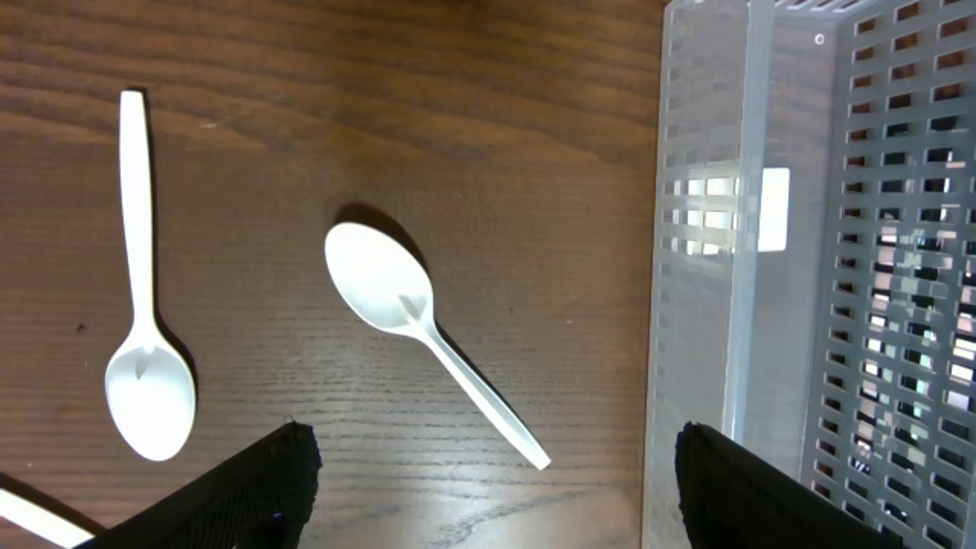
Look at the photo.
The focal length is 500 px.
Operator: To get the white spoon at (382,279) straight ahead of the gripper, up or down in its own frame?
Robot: down
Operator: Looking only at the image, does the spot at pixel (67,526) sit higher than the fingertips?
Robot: nope
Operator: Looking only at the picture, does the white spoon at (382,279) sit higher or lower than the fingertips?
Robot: higher
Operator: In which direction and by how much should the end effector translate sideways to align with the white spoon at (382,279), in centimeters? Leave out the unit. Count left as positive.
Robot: +5.1
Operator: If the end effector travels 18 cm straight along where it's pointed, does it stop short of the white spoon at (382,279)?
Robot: nope
